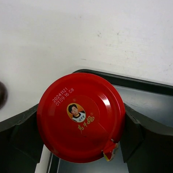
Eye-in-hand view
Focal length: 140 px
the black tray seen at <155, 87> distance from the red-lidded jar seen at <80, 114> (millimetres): 230
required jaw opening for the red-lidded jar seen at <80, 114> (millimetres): 58
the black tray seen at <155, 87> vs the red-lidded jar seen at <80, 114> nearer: red-lidded jar
